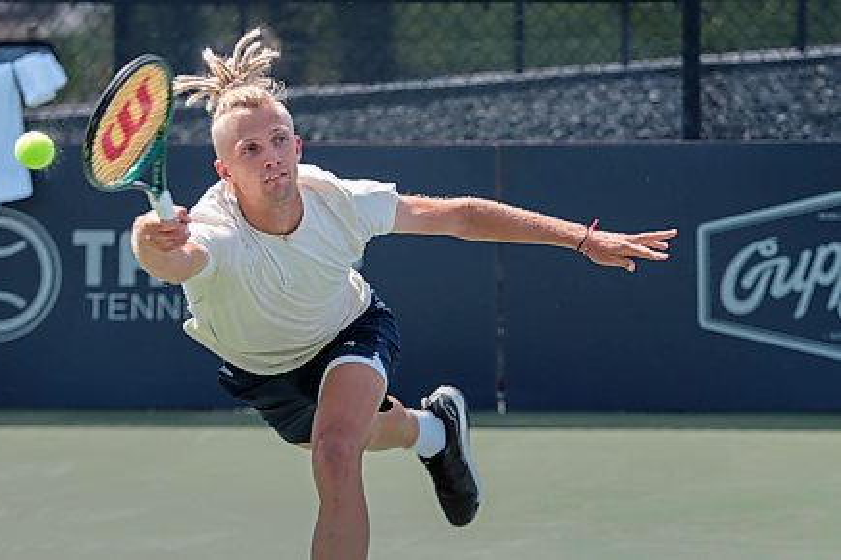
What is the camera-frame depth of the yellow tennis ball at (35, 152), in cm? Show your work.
Edges: (14, 150), (56, 150)
Actual size across the line of sight ≈ 9.4 cm
Apparent size = 56 − 14 = 42 px
Focal length ≈ 3840 px
Distance = focal length × actual size / apparent size = 3840 × 9.4 / 42 = 859.4 cm
